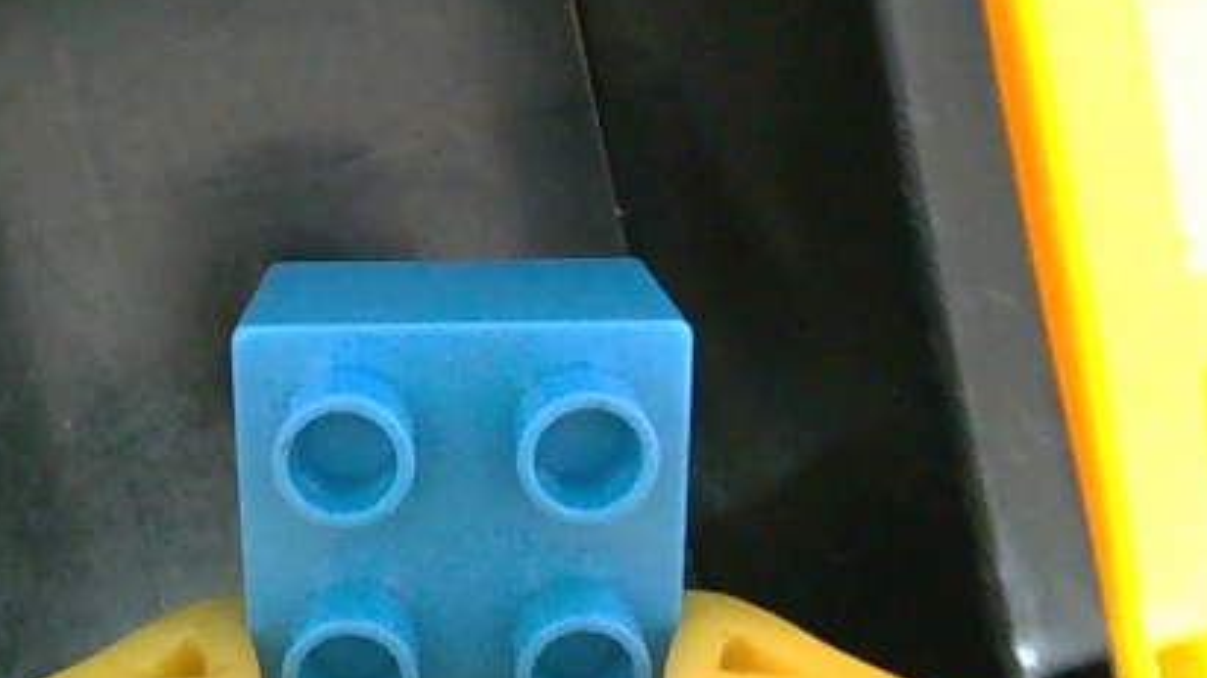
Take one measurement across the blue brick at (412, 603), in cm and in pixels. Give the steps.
Actual size ≈ 3.2 cm
Edge pixels: (248, 603), (682, 603)
Apparent size = 682 - 248 = 434 px
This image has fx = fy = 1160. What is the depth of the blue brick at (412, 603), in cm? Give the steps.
Depth = focal length · actual size / apparent size = 1160 · 3.2 / 434 = 8.6 cm
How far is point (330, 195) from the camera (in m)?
0.157
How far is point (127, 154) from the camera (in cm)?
15.3
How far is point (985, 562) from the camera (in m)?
0.092
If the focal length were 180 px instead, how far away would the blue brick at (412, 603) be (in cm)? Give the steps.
Depth = focal length · actual size / apparent size = 180 · 3.2 / 434 = 1.3 cm
